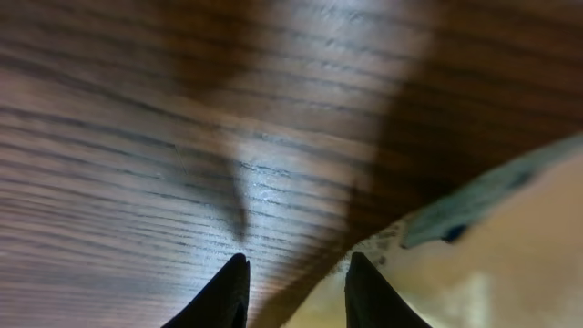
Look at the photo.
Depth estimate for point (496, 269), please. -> about 12.8 centimeters
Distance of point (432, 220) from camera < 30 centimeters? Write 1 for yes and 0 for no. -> 1
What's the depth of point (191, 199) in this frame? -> about 9.0 centimeters
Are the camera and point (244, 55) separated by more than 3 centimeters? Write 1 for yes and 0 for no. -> 1
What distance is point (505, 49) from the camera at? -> about 7.5 centimeters
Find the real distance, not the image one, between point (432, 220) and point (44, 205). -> about 12.5 centimeters
